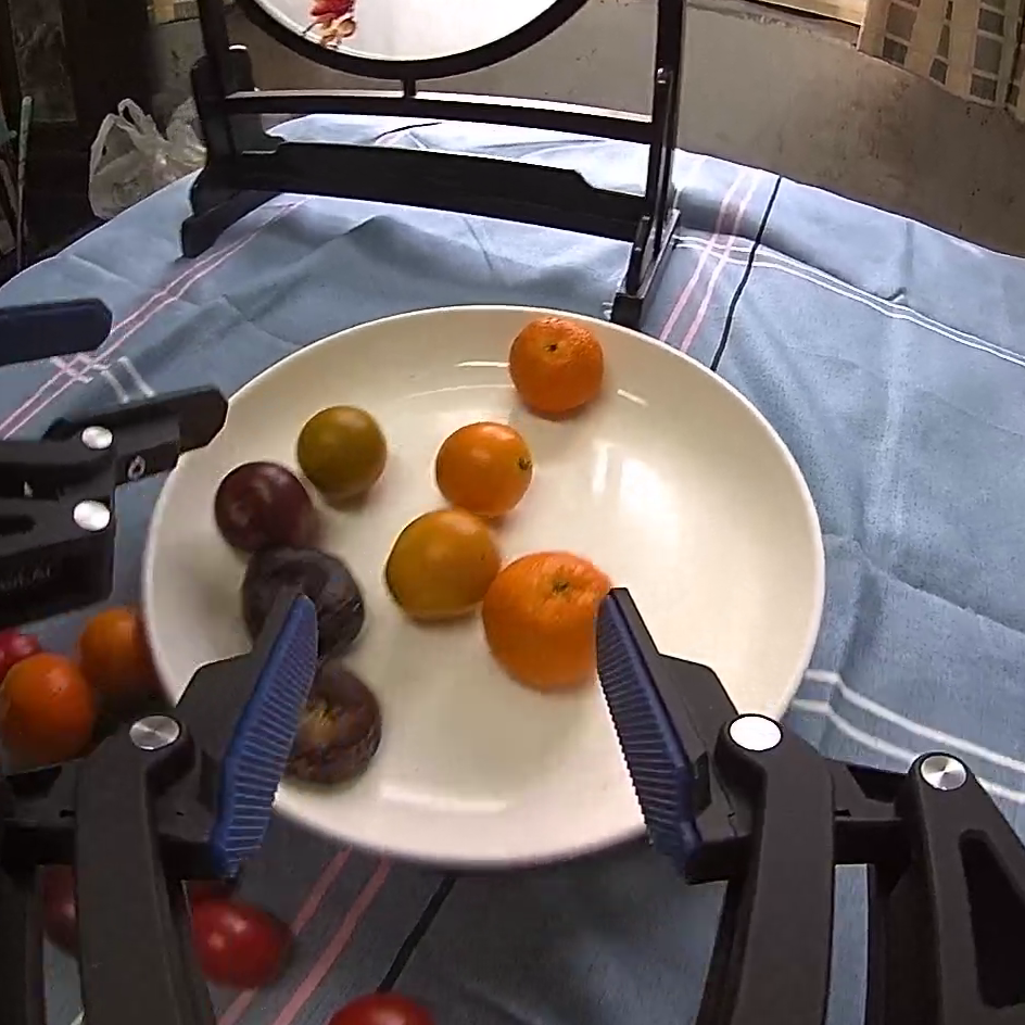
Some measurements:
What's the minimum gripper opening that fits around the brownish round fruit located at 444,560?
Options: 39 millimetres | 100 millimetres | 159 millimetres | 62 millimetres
39 millimetres
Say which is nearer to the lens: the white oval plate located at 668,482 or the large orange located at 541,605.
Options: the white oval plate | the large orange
the large orange
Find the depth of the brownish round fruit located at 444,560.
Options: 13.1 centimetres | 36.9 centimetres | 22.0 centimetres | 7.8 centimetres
22.0 centimetres
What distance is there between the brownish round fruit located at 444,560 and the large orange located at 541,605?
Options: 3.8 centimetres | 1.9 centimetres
3.8 centimetres
